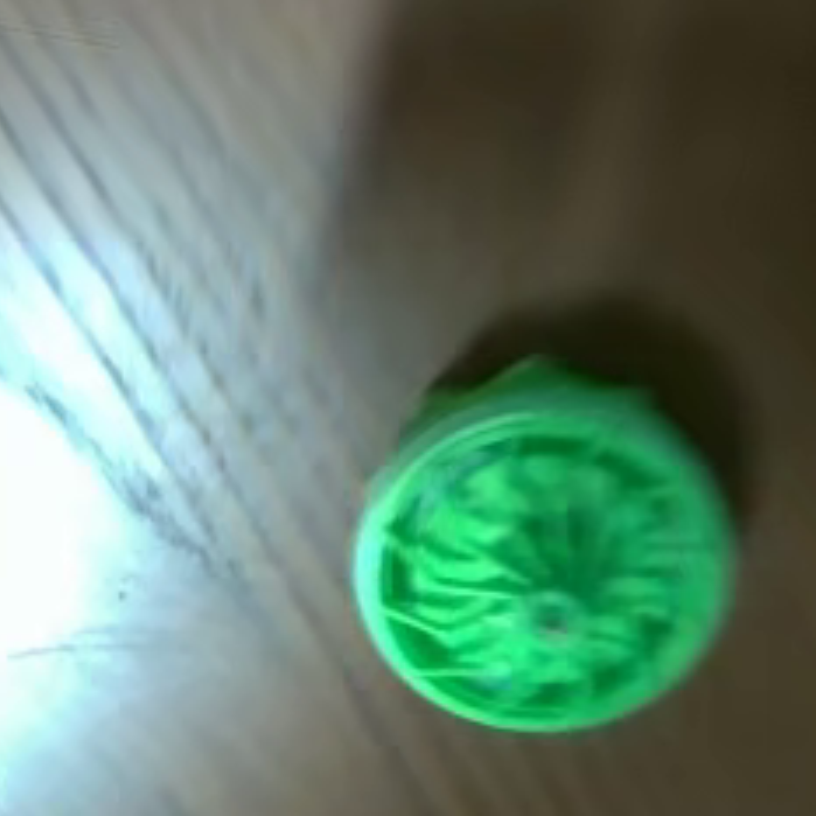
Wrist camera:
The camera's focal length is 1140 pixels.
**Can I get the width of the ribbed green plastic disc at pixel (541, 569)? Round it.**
Roughly 5 cm

